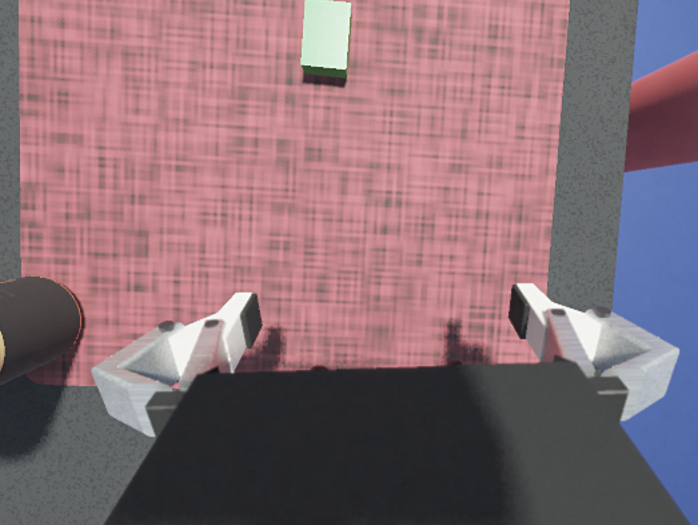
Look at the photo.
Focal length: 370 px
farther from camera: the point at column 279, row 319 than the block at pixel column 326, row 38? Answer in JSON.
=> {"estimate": true}
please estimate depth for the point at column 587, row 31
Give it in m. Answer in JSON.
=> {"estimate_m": 0.208}
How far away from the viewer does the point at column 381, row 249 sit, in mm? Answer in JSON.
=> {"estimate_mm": 235}
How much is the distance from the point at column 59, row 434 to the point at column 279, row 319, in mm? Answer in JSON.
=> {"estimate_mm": 156}
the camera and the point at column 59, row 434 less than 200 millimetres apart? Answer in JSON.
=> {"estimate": false}
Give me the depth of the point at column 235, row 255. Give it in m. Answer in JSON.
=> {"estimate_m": 0.241}
